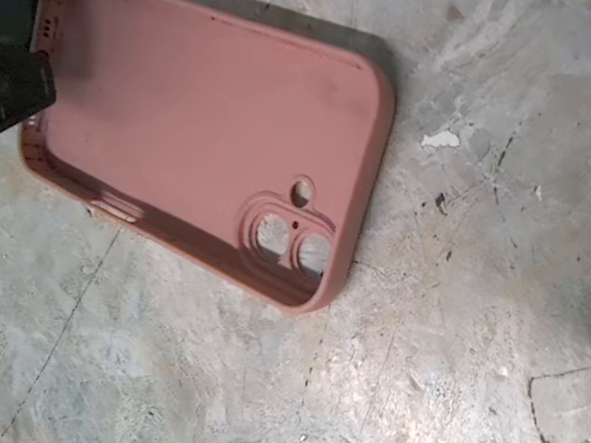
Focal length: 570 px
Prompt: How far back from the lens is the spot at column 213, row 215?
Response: 8.2 inches

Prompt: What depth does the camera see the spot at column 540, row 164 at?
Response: 5.5 inches

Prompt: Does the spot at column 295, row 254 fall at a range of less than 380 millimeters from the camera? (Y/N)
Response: Y

